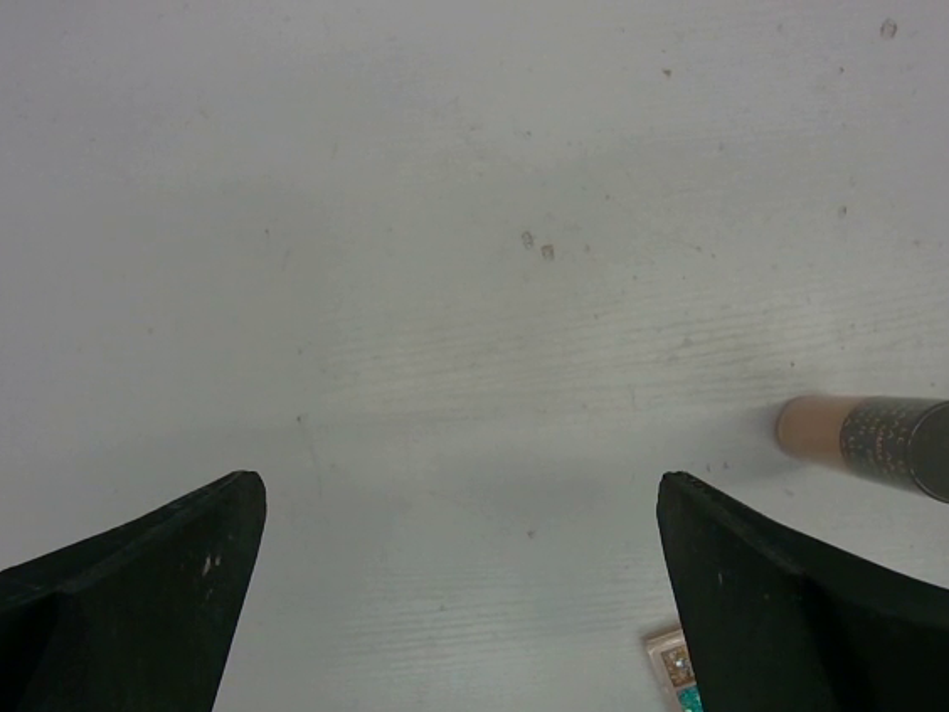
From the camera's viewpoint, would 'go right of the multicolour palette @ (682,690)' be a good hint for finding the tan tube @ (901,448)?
yes

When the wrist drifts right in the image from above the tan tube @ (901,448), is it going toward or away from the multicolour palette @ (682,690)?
away from

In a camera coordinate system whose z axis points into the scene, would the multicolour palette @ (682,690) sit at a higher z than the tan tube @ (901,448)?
yes

